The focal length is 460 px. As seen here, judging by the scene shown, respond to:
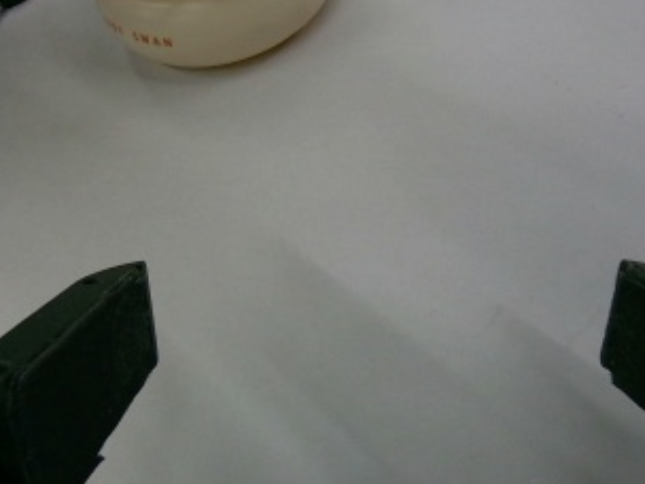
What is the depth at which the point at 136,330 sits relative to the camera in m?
0.083

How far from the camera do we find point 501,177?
142 millimetres

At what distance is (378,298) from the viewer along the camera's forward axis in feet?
0.426

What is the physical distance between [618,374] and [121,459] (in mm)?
116

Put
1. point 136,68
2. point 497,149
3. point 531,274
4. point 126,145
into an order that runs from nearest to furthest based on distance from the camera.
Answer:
point 531,274
point 497,149
point 126,145
point 136,68

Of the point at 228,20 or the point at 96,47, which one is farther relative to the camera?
the point at 96,47

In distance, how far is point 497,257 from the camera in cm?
13.0

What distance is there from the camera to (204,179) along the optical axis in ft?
0.533

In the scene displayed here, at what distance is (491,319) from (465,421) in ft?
0.090

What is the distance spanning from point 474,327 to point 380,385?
2.9 centimetres

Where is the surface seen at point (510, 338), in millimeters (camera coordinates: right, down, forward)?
(49, 25, 118)

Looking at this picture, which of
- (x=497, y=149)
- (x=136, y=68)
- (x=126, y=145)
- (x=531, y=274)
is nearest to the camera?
(x=531, y=274)

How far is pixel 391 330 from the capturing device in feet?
0.409

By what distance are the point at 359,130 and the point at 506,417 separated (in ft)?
0.332

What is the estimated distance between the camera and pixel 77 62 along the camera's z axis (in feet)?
0.688

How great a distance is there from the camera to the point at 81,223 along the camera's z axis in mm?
163

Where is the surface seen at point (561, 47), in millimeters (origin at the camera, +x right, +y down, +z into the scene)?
(87, -71, 165)

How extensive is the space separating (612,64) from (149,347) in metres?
0.171

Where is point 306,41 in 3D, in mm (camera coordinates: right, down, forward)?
(-6, -83, 190)

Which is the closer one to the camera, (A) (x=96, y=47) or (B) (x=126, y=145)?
(B) (x=126, y=145)

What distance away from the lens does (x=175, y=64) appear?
0.183m

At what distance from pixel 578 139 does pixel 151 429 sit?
153mm

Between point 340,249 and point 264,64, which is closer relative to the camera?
point 340,249
